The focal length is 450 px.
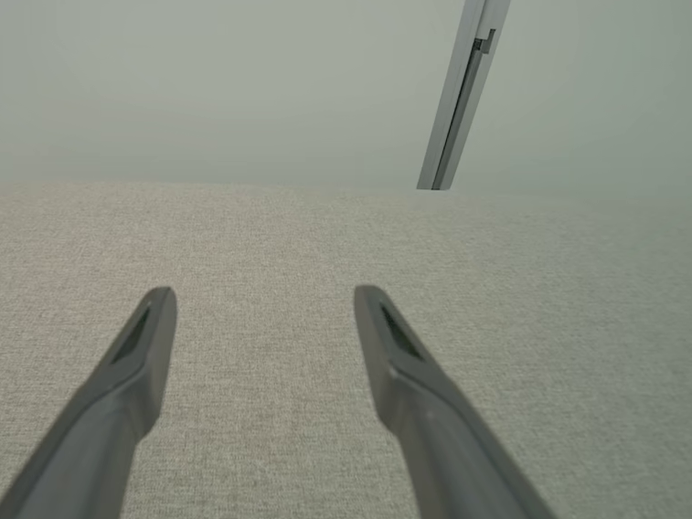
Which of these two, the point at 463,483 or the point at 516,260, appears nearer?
the point at 463,483

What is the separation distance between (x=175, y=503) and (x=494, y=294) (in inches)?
9.60

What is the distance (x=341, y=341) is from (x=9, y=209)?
0.32 m

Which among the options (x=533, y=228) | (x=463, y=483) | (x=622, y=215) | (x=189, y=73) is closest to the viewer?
(x=463, y=483)

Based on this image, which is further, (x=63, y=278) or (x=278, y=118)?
(x=278, y=118)

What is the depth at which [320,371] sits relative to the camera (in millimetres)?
244

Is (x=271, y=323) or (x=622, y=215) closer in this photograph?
(x=271, y=323)

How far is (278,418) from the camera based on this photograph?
0.21 metres

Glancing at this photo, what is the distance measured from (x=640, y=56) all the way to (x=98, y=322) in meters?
0.89

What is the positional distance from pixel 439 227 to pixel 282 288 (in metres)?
0.17

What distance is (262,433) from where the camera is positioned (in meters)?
0.21

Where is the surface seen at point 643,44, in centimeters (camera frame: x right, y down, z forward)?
(46.9, -34.2, 76.5)

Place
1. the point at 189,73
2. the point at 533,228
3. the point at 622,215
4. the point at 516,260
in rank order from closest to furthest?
the point at 516,260, the point at 533,228, the point at 622,215, the point at 189,73

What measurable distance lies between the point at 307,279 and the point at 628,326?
216mm

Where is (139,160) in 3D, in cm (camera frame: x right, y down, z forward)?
(-33.6, -16.4, 69.4)

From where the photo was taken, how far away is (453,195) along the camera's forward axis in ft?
1.64

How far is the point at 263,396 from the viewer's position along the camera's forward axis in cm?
22.4

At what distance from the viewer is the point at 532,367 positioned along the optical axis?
27.4cm

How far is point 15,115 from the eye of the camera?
0.62m

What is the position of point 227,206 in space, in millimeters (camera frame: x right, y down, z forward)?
(-109, -49, 402)

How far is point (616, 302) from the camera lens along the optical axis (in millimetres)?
344

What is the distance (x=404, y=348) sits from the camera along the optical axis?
0.293 ft

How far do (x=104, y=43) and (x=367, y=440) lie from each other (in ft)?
2.15
